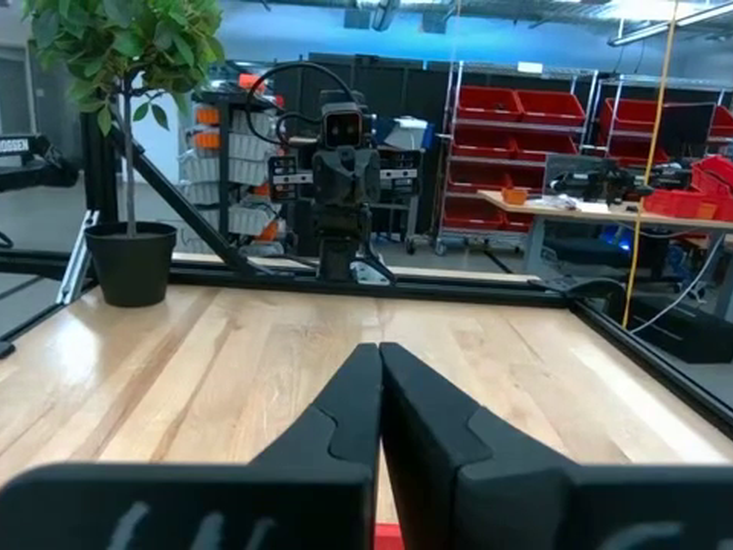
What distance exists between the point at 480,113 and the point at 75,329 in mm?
3539

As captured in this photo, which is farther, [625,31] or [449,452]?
[625,31]

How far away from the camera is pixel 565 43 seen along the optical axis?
179.17 inches

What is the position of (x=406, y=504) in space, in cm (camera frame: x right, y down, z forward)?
(0.6, 3.8, 8.2)

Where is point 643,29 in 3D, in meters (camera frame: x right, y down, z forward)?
(2.434, -2.164, 4.548)

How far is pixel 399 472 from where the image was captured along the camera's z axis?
3.37 inches

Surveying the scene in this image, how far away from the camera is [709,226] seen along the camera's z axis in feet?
7.469

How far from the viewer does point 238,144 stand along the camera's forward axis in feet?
8.360

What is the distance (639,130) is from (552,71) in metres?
0.765

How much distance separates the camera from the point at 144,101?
0.578 metres

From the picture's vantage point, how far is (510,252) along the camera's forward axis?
161.17 inches

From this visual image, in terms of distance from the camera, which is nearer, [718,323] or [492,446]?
[492,446]

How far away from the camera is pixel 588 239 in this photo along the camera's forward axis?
9.873 feet

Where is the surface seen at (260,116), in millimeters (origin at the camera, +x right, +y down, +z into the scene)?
(-585, -864, 2675)

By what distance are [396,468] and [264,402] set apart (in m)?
0.371

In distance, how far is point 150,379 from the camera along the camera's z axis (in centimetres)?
45.5

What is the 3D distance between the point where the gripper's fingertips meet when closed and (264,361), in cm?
42.2

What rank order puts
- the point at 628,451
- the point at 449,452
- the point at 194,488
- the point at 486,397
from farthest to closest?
the point at 486,397
the point at 628,451
the point at 449,452
the point at 194,488

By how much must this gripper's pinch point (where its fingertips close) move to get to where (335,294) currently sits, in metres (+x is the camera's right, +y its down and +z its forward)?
(-0.050, 0.009, 0.620)

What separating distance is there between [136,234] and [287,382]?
1.103 ft

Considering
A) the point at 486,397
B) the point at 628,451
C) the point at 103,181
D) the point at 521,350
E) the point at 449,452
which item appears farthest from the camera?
the point at 103,181

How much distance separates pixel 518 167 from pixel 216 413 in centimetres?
365.2

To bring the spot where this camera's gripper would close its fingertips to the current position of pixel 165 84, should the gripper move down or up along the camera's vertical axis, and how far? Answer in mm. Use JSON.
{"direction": "up", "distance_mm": 237}

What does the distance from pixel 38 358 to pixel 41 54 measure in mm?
324

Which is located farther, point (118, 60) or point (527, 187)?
point (527, 187)

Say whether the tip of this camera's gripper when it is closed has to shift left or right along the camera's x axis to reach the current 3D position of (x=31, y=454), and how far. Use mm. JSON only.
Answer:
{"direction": "left", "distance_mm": 246}

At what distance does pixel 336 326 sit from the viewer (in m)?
0.617
